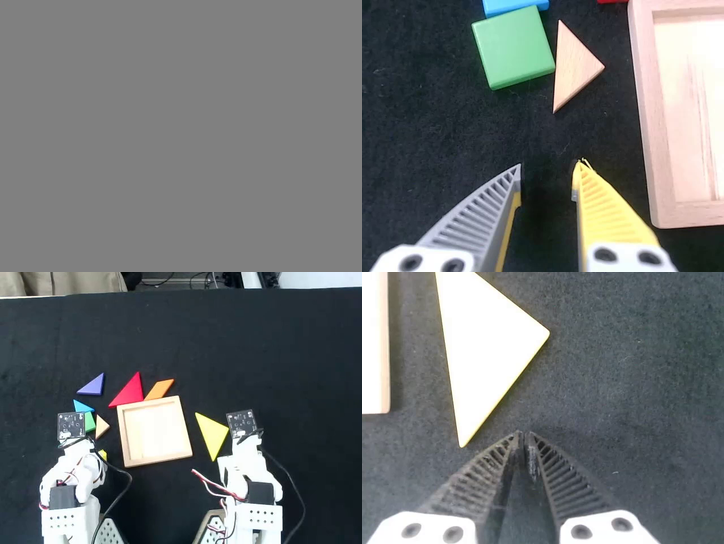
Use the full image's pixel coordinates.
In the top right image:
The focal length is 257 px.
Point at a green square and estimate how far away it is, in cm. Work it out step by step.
Pixel: (511, 45)
Edges: (503, 14), (524, 81)
Size in the image = sqrt((524 - 503)^2 + (81 - 14)^2) = 70 px
Actual size: about 3.6 cm
Depth = focal length * actual size / size in the image = 257 * 3.6 / 70 = 13.2 cm
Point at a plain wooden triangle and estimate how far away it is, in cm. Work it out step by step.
Pixel: (574, 65)
Edges: (555, 66), (603, 69)
Size in the image = sqrt((603 - 555)^2 + (69 - 66)^2) = 48 px
Actual size: about 2.4 cm
Depth = focal length * actual size / size in the image = 257 * 2.4 / 48 = 12.8 cm
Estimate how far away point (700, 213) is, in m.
0.12
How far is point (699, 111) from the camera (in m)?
0.14
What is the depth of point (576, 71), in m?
0.13
